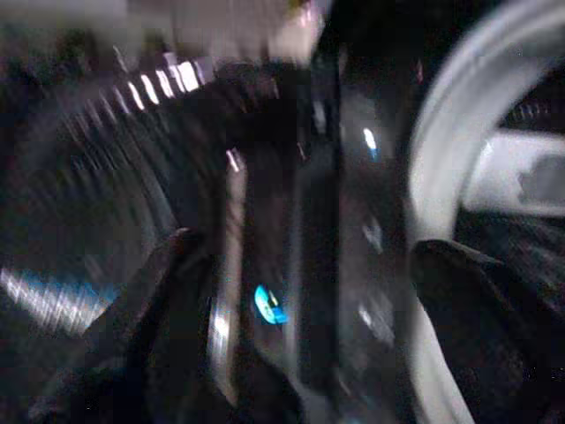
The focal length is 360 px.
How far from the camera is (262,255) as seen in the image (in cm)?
36.9

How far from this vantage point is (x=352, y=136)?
38.2 cm

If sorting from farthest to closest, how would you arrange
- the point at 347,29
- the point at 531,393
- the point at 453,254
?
1. the point at 347,29
2. the point at 453,254
3. the point at 531,393

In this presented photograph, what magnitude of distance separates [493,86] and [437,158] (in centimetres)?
8.0

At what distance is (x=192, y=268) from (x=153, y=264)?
1.0 centimetres

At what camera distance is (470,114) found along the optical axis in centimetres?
34.0

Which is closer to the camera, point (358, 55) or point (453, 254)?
point (453, 254)

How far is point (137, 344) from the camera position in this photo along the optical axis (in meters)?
0.06

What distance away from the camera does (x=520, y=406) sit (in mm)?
63

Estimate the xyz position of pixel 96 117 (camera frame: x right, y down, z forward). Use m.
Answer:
(-0.203, -0.104, 0.382)

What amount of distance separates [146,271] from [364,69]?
36.2 cm

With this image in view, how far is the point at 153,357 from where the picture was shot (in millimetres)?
65

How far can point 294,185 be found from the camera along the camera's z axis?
378 mm

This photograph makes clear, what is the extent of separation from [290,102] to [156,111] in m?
0.14

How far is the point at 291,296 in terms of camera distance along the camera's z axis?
364 millimetres

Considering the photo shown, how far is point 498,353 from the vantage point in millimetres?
68

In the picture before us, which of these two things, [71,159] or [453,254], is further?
[71,159]

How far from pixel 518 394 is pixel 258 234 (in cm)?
31.5

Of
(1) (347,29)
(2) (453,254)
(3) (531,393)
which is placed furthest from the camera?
(1) (347,29)

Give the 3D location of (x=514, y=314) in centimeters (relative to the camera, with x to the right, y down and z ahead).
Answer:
(4.2, 1.9, 6.6)

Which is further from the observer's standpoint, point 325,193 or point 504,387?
point 325,193

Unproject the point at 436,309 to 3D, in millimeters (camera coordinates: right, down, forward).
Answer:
(40, 25, 94)
